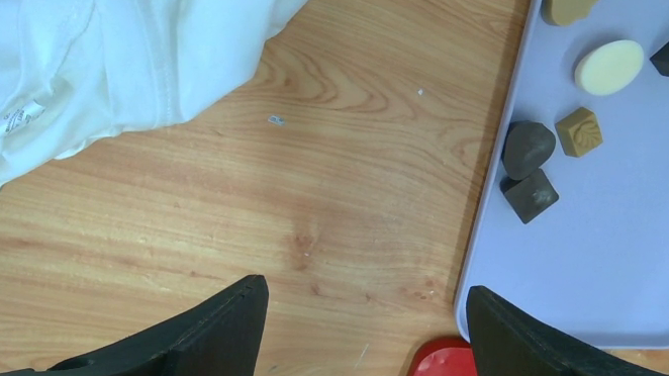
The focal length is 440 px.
**Is the white cloth near 69,67 less or more of a hazard to an arm working on the right side of the view than to one on the left?**
Less

**If only the left half of the picture were kept, would the part of the white cloth near 69,67 be cropped out?**
No

